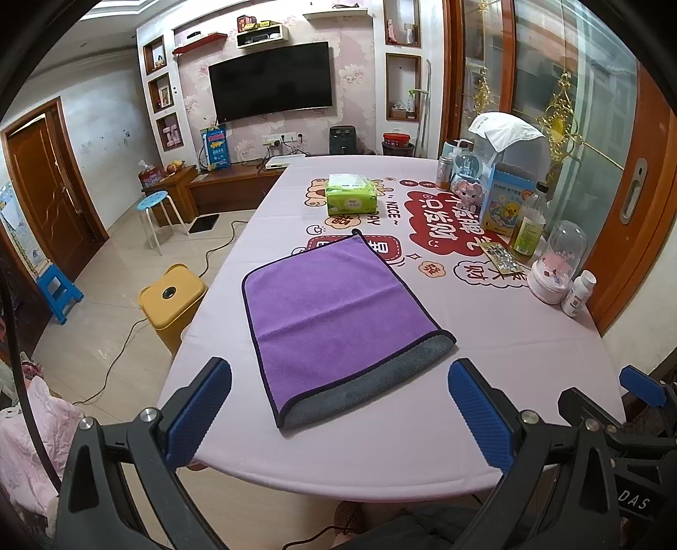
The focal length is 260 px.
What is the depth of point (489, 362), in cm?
36.2
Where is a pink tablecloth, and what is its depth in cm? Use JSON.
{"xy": [486, 338], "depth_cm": 39.4}
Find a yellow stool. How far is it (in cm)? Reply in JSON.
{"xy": [169, 296], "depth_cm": 92.6}
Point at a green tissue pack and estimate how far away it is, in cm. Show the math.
Position in the image: (350, 198)
Endpoints: (325, 195), (377, 192)
Apparent span = √((377 - 325)² + (195 - 192)²) = 52 px
Actual span ≈ 13.6 cm
Depth = focal length · actual span / apparent span = 260 · 13.6 / 52 = 68.0 cm
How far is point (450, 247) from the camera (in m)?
0.572
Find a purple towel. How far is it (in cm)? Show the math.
Position in the image: (330, 305)
Endpoints: (256, 357), (417, 297)
Apparent span = √((417 - 256)² + (357 - 297)²) = 172 px
Actual span ≈ 29.9 cm
Depth = focal length · actual span / apparent span = 260 · 29.9 / 172 = 45.2 cm
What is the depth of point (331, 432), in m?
0.309
